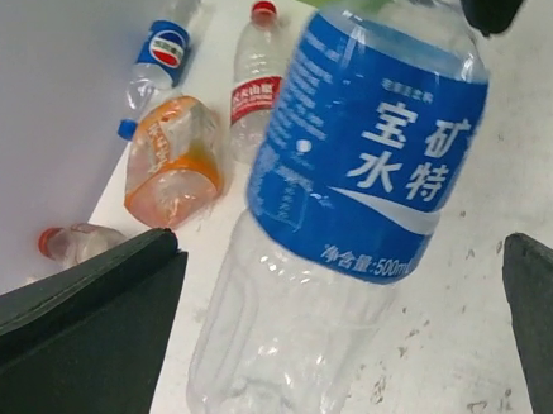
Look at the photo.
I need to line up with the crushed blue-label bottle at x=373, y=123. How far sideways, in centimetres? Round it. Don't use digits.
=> Right one centimetre
